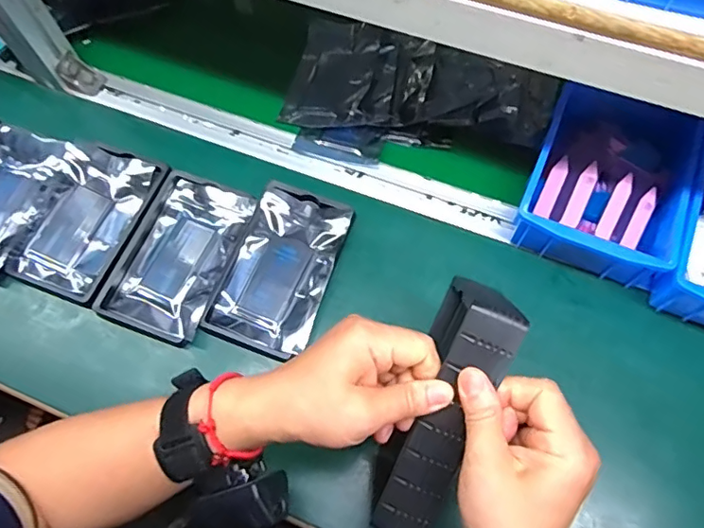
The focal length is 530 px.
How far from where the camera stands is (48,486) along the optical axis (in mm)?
322

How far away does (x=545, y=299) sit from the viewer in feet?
1.612

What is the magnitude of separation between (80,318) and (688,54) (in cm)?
51.1

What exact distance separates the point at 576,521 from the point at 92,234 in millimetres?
497

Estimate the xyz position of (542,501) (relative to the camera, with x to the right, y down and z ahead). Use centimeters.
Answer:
(9.9, 12.3, 27.6)

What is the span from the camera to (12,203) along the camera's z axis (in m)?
0.521

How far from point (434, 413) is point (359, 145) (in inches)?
12.75

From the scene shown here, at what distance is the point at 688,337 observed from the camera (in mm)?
472

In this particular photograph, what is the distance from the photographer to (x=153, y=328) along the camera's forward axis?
462 millimetres

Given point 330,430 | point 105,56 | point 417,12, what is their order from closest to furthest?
1. point 330,430
2. point 417,12
3. point 105,56

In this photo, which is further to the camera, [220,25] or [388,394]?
[220,25]

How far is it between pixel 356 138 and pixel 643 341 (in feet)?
1.099

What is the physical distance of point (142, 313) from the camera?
1.559 ft

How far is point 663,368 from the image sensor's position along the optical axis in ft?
1.548

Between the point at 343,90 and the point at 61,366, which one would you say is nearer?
the point at 61,366

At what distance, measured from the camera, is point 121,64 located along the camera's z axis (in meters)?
0.673

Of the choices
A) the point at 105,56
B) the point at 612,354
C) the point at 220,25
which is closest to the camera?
the point at 612,354

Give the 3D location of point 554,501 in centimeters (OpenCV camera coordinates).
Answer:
(10.5, 12.4, 27.5)

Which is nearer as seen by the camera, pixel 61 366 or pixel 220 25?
pixel 61 366

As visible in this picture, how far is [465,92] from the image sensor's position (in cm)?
56.0

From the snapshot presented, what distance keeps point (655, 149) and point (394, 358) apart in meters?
0.363

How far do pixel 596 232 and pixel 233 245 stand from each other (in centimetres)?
33.2

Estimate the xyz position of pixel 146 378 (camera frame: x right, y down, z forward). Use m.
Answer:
(-0.181, 0.101, 0.466)
